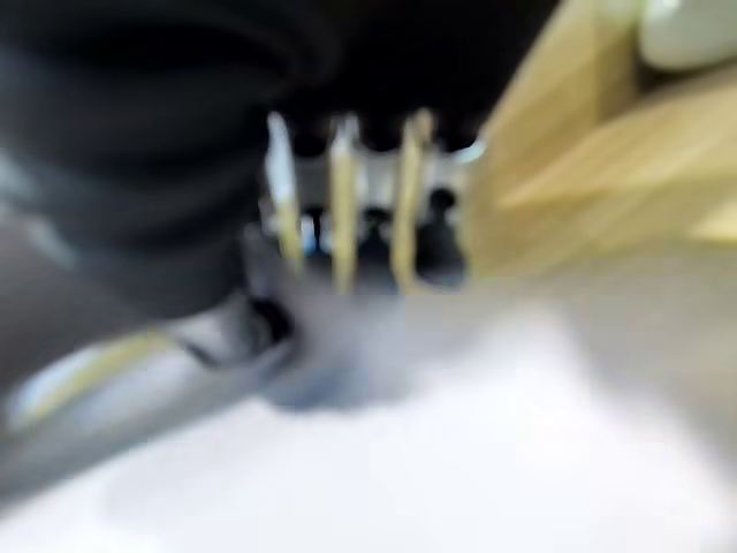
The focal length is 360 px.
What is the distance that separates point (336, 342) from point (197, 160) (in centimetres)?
10.0

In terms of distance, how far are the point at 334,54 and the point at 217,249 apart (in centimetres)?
4.6

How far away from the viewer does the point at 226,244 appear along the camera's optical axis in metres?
0.083

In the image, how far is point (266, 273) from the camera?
0.454 feet

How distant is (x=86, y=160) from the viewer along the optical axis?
5.6 cm

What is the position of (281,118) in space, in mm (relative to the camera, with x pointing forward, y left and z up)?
(87, 17, 42)

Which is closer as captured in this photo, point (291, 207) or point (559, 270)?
point (291, 207)

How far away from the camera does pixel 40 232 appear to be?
0.218 feet

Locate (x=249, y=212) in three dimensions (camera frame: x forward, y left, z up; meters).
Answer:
(0.078, 0.022, 0.018)

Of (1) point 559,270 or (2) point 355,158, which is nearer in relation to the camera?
(2) point 355,158

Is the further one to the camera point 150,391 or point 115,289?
point 150,391

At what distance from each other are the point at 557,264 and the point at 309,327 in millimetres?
151

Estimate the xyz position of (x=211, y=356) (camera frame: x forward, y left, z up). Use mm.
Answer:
(134, 52, -23)

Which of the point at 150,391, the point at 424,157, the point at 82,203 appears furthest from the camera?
the point at 150,391

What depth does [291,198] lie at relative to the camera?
0.115 m

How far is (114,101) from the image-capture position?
0.162 feet

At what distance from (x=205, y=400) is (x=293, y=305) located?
0.057 meters

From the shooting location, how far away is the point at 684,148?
179mm

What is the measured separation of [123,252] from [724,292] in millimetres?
218

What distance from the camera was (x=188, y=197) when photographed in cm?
6.6

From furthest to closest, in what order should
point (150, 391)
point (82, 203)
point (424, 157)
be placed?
point (150, 391) → point (424, 157) → point (82, 203)

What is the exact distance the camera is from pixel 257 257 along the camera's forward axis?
13.6 cm

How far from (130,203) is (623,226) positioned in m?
0.217
